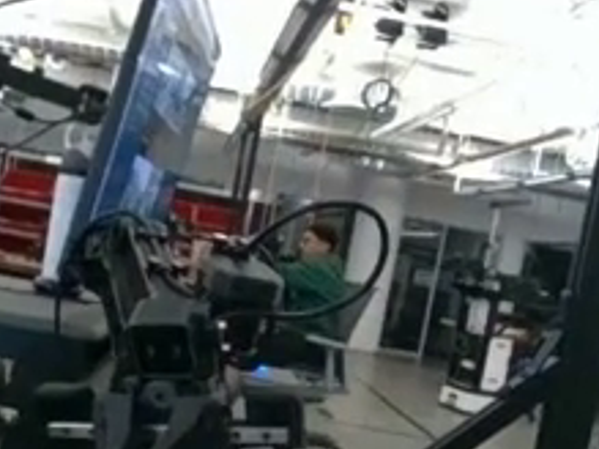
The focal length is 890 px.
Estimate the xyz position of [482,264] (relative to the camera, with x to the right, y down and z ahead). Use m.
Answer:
(1.106, 0.259, 5.617)

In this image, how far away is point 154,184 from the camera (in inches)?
54.81

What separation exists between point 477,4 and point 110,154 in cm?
465.4

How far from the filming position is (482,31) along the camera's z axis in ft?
17.577

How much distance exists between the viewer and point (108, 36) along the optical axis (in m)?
5.294

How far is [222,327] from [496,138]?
504.3 cm

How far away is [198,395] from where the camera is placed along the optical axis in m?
0.562

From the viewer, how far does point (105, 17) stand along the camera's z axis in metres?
5.257

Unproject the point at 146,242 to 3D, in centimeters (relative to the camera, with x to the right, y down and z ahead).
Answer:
(-14.4, 1.7, 82.0)

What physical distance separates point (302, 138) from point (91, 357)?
14.684 ft

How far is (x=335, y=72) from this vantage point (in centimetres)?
541.5

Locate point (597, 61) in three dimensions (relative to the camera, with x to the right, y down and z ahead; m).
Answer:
(1.672, -0.905, 5.392)

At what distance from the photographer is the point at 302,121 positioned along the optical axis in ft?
18.105

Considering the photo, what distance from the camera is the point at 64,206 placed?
5.235 feet

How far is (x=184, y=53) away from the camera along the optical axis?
1297 millimetres
